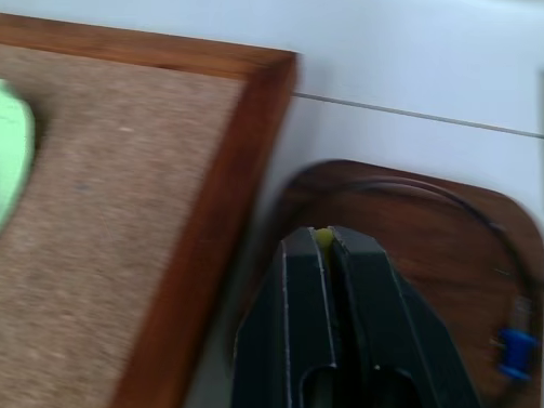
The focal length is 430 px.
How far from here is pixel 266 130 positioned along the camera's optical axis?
167 millimetres

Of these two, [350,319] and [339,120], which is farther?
[339,120]

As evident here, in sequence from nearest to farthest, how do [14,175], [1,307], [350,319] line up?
1. [350,319]
2. [1,307]
3. [14,175]

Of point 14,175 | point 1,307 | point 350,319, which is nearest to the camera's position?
point 350,319

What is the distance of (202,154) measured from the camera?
16.6 cm

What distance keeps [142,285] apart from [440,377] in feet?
0.345

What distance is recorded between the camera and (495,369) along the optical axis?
0.121 m

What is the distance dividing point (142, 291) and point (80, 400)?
0.119 ft

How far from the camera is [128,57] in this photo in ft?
0.643

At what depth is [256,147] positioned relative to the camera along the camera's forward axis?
163mm

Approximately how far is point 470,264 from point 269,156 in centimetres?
8.0

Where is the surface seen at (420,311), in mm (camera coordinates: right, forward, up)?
(24, 68, -17)

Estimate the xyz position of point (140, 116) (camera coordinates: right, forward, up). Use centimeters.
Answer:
(-5.5, 17.8, 3.6)

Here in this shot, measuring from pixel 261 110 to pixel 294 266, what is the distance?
0.108 meters

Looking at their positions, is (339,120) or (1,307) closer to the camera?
(1,307)

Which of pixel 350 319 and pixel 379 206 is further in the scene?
pixel 379 206

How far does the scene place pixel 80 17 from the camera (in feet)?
0.730

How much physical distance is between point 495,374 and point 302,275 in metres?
0.083

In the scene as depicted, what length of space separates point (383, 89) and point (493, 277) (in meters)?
0.092

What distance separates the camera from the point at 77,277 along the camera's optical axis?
0.466ft

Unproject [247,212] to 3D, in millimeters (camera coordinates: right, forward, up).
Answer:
(-9, 150, -3)

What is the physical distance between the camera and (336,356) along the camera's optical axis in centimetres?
6.0

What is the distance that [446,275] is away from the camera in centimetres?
13.6
